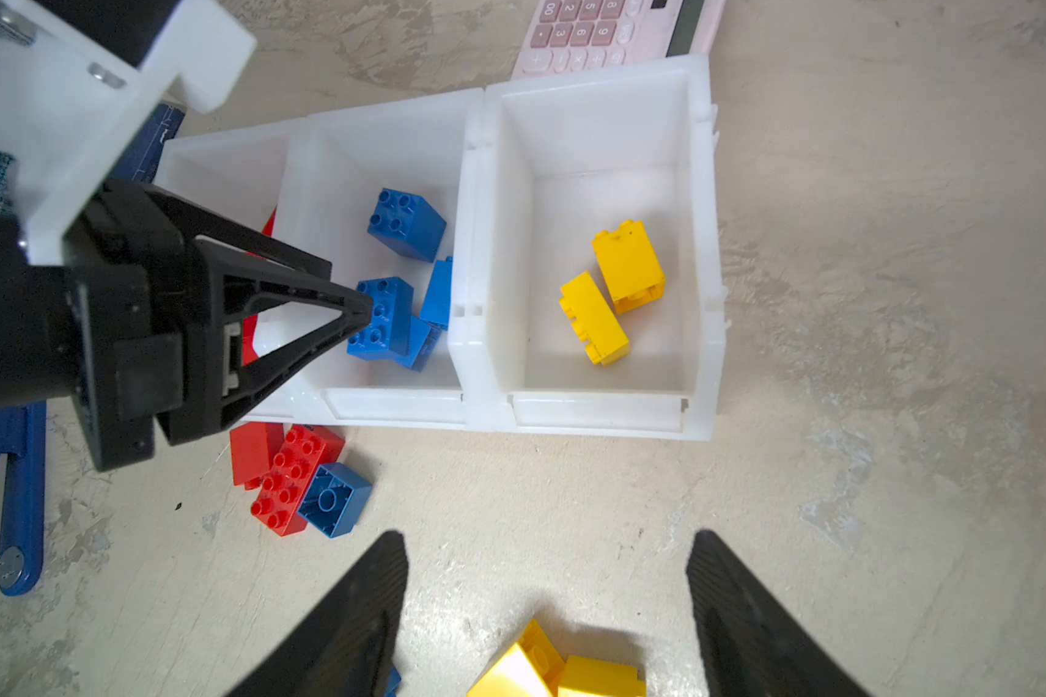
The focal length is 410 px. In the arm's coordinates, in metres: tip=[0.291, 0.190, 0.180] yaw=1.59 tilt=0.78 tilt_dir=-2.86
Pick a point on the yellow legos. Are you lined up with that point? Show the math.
Yellow legos: at (628, 265)
Going straight down, the gripper lands at: (611, 491)
Gap right in the picture: about 0.019 m
Gap up in the picture: about 0.119 m
Picture right, in the arm's axes = (cos(yaw), sin(yaw)) = (cos(1.59), sin(1.59)) = (-0.019, 1.000)
Picture up, in the arm's axes = (-sin(yaw), cos(yaw)) = (-1.000, -0.019)
Move = gap right * picture right + gap up * picture up = 0.019 * (-0.019, 1.000) + 0.119 * (-1.000, -0.019) = (-0.119, 0.017) m
Target = tip + move = (0.291, 0.190) + (-0.119, 0.017) = (0.172, 0.207) m
Distance to move = sqrt((-0.119)^2 + 0.017^2) = 0.120 m
Lined up (within 0.02 m)? 0.120 >= 0.02, so no
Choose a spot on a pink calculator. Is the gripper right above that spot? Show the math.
Pink calculator: at (622, 14)
Going straight down, the gripper lands at: (611, 491)
Gap right in the picture: about 0.025 m
Gap up in the picture: about 0.300 m
Picture right, in the arm's axes = (cos(yaw), sin(yaw)) = (cos(1.59), sin(1.59)) = (-0.019, 1.000)
Picture up, in the arm's axes = (-sin(yaw), cos(yaw)) = (-1.000, -0.019)
Move = gap right * picture right + gap up * picture up = 0.025 * (-0.019, 1.000) + 0.300 * (-1.000, -0.019) = (-0.300, 0.019) m
Target = tip + move = (0.291, 0.190) + (-0.300, 0.019) = (-0.009, 0.209) m
Distance to move = sqrt((-0.300)^2 + 0.019^2) = 0.301 m
Lined up (within 0.02 m)? 0.301 >= 0.02, so no
